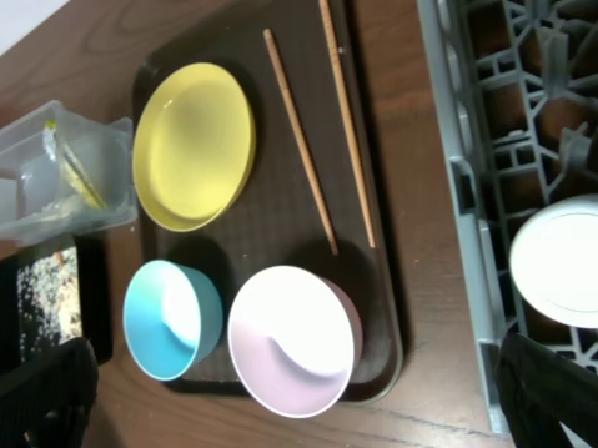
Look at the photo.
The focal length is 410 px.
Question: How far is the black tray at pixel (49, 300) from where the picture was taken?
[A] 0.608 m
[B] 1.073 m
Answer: A

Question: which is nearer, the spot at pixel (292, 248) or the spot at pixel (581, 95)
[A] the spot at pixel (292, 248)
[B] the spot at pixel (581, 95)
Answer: B

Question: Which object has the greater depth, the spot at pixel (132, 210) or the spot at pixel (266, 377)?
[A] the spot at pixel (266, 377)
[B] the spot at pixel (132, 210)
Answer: B

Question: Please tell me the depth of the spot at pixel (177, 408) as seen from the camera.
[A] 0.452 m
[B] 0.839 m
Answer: A

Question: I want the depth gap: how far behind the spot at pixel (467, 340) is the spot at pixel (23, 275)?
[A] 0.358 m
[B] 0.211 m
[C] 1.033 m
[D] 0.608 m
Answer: A

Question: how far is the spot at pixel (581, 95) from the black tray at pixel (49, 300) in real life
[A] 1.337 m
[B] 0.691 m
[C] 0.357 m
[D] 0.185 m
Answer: B

